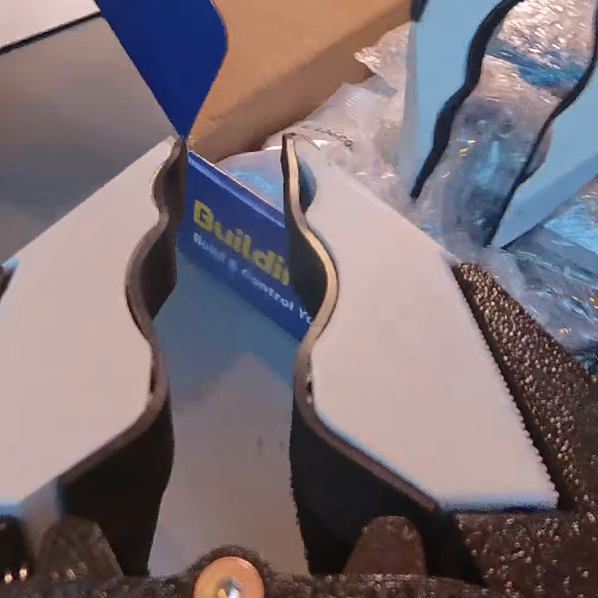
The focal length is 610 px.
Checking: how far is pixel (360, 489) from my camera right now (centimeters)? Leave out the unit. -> 7.5
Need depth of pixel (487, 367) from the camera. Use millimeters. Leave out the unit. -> 84
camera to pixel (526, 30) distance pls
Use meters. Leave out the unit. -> 0.275
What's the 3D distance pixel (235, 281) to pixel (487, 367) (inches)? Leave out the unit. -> 7.0
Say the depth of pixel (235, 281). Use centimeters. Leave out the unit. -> 25.3
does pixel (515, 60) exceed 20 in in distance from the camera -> no
